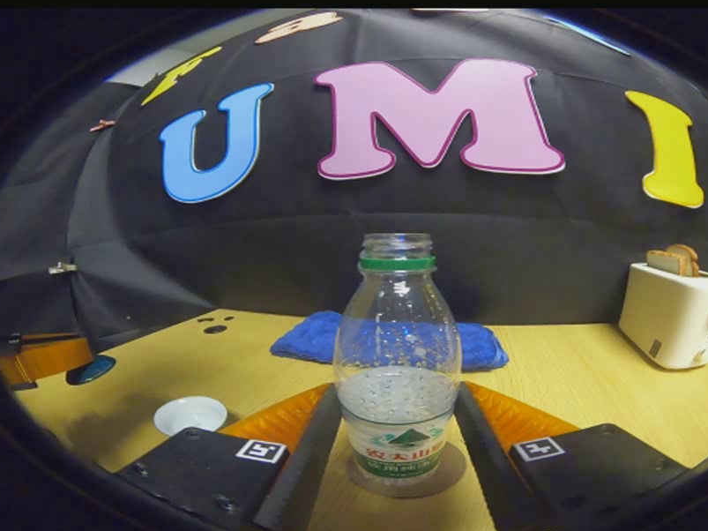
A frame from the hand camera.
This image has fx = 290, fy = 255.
Tell me the distance from the viewpoint to pixel (262, 347). 480 mm.
How much extra distance from the camera does pixel (303, 292) have compared with pixel (214, 368)? 183 mm.
What's the depth to pixel (297, 126)? 483 mm.
Any idea how far pixel (214, 368) is from pixel (297, 126)? 501 mm.
Estimate how far from the lens pixel (557, 309) is. 440 mm.
If I'm looking through this camera, how far away is pixel (564, 116)? 339 mm.
Camera distance of pixel (593, 409)? 198 mm.
Quick check: how far is pixel (262, 347) from pixel (593, 409)? 515 mm.
